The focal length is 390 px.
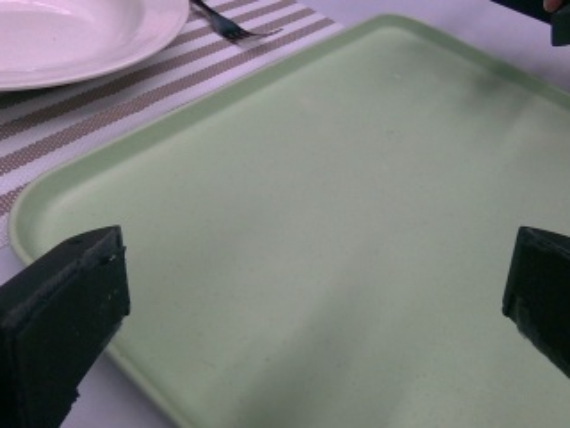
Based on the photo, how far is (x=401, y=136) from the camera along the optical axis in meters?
0.263

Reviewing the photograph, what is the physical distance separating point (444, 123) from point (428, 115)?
0.013m

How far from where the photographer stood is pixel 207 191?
19.8 centimetres

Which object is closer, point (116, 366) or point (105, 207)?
point (116, 366)

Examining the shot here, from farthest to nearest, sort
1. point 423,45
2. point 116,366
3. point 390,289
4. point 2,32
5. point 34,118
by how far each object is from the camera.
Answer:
1. point 423,45
2. point 2,32
3. point 34,118
4. point 390,289
5. point 116,366

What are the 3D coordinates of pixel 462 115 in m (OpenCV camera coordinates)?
(0.136, -0.076, 0.296)

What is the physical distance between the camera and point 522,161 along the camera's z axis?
10.74 inches

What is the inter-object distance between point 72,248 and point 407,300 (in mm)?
148

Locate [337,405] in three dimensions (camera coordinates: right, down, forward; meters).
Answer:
(0.020, 0.072, 0.144)

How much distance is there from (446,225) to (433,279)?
0.040m

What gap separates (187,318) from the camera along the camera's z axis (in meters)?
0.154

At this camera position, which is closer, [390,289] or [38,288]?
[38,288]

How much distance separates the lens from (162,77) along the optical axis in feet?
0.839

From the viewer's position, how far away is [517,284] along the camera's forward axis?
85 millimetres

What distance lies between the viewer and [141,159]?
20.2cm

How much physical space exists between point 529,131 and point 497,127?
0.093ft

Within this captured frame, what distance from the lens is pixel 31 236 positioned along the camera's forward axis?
0.160 metres
